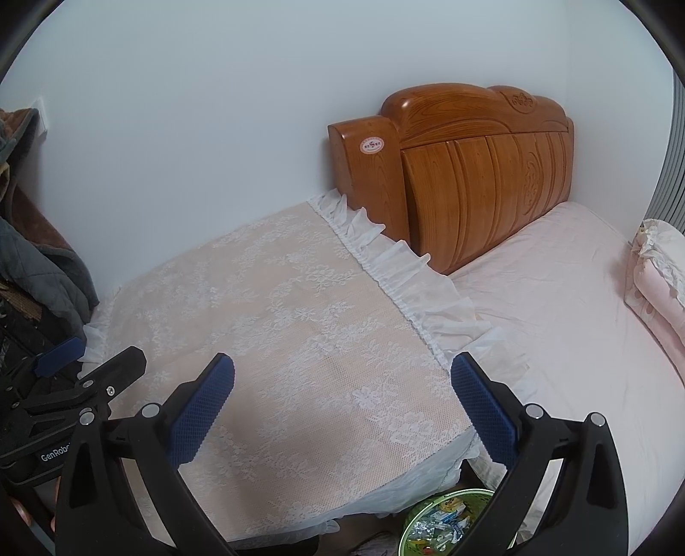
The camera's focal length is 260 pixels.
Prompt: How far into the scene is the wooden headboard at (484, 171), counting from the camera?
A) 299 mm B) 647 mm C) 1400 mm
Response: B) 647 mm

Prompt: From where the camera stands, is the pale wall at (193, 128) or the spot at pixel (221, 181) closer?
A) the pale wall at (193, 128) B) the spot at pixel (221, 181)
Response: A) the pale wall at (193, 128)

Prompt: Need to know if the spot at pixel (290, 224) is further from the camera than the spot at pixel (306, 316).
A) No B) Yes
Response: B) Yes

